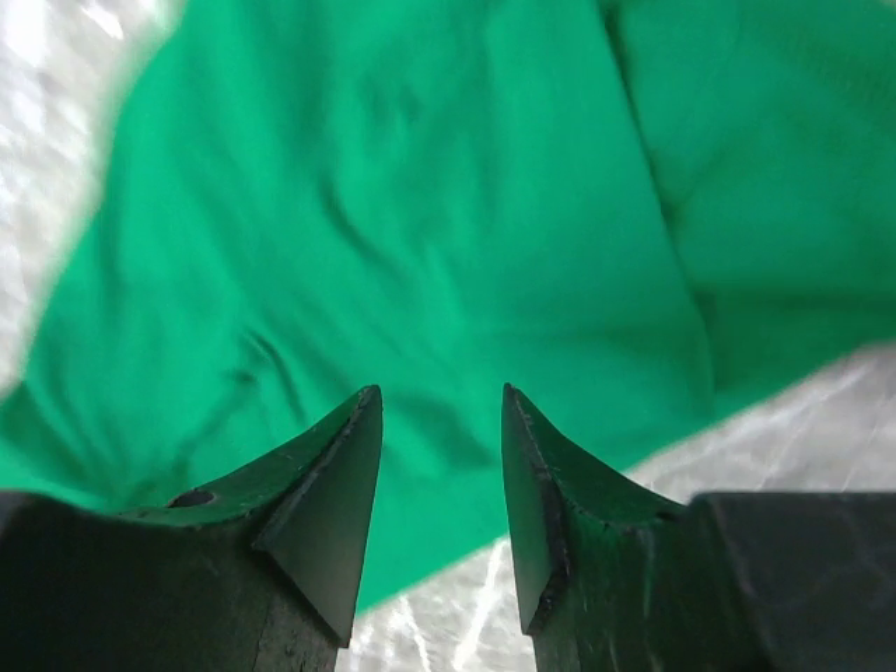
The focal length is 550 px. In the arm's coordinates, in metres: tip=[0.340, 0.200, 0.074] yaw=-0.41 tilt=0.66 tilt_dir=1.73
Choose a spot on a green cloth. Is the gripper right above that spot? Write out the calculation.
Green cloth: pixel (618, 209)
Going straight down, the gripper lands at: (505, 337)
Gap right in the picture ≈ 0.035 m
Gap up in the picture ≈ 0.047 m
Picture right, in the arm's axes = (cos(yaw), sin(yaw)) = (cos(-0.41), sin(-0.41)) = (0.917, -0.399)
Picture up, in the arm's axes = (-sin(yaw), cos(yaw)) = (0.399, 0.917)
Move = gap right × picture right + gap up × picture up = 0.035 × (0.917, -0.399) + 0.047 × (0.399, 0.917) = (0.051, 0.029) m
New position = tip + move = (0.340, 0.200) + (0.051, 0.029) = (0.391, 0.229) m
Distance to move = √(0.051² + 0.029²) = 0.059 m
Lined up (within 0.02 m)? 0.059 ≥ 0.02, so no
